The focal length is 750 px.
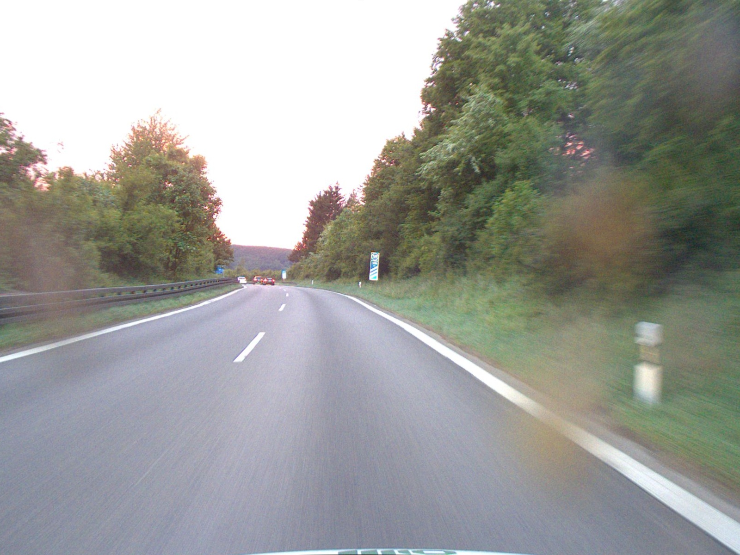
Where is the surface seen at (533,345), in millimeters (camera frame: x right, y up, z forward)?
(2767, -1104, 12734)

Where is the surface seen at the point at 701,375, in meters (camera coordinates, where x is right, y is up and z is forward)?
(3.97, -1.11, 9.02)

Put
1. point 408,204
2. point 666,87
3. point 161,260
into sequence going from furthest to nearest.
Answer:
point 408,204 → point 161,260 → point 666,87

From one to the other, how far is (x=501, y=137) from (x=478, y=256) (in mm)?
8006

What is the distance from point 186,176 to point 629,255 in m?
42.5

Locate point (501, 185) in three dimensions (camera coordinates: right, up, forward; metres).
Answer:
(6.36, 4.27, 36.29)

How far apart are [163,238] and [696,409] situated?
1531 inches

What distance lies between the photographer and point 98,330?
19414 millimetres

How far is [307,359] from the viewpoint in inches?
528

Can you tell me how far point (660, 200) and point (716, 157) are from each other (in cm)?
173

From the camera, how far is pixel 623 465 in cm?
605

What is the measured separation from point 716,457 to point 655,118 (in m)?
12.8

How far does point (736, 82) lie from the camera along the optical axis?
17266 millimetres

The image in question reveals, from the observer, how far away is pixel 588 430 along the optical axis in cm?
751

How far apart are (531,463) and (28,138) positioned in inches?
1420

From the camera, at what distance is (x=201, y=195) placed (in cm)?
5528

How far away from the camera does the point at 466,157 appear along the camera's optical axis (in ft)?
124

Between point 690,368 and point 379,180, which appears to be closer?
point 690,368

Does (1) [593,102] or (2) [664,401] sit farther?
(1) [593,102]

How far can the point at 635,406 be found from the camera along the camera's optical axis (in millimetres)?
7951

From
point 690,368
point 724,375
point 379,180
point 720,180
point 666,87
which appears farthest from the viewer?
point 379,180

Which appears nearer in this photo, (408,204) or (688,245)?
(688,245)

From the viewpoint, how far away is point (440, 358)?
531 inches
